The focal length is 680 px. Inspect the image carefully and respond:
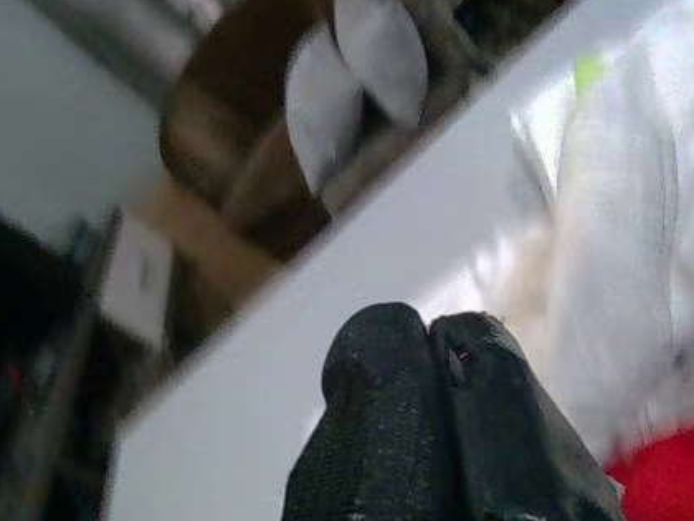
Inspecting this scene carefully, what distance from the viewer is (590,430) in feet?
0.90

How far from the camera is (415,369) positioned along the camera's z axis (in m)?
0.08

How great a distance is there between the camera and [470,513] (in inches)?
2.36

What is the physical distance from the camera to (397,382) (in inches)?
2.89

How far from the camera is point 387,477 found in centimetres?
6.2

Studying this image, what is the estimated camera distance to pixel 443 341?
0.272 feet

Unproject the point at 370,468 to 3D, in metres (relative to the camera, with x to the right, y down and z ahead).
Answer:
(0.002, 0.020, 0.063)

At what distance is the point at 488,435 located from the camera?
0.06m

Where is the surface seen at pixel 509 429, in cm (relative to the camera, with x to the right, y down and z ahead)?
(1.6, 1.6, 6.4)

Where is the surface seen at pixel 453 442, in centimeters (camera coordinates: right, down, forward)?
(1.1, 1.9, 6.8)

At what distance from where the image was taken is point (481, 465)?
62mm

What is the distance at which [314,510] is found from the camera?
63mm
